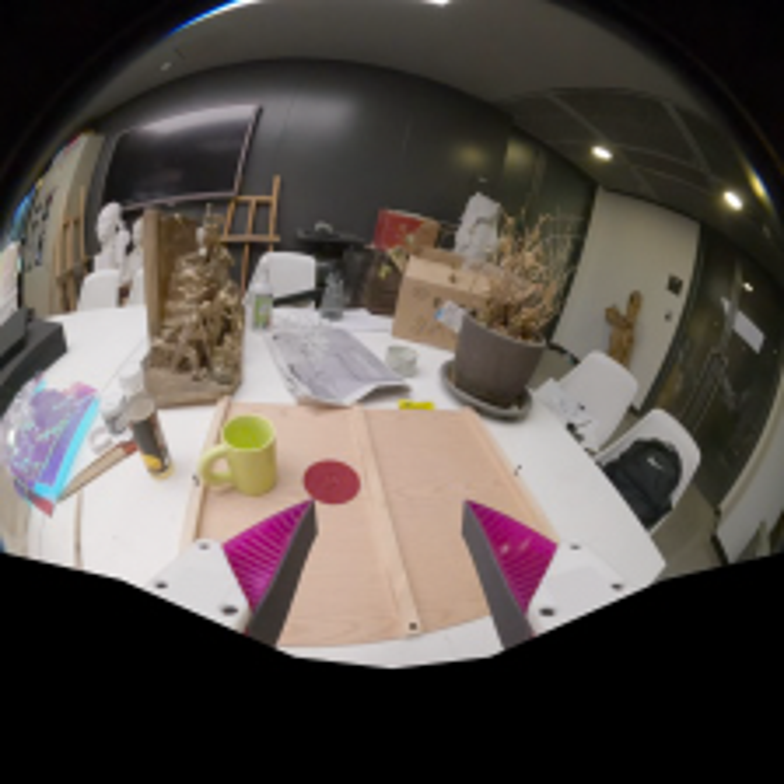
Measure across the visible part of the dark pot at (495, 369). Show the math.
Real span ~ 18.0 cm
Edge pixels: (457, 351), (526, 377)
Apparent span = sqrt((526 - 457)**2 + (377 - 351)**2) = 74 px
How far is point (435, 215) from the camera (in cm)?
234.0
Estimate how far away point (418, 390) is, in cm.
76.7
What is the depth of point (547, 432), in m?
0.725
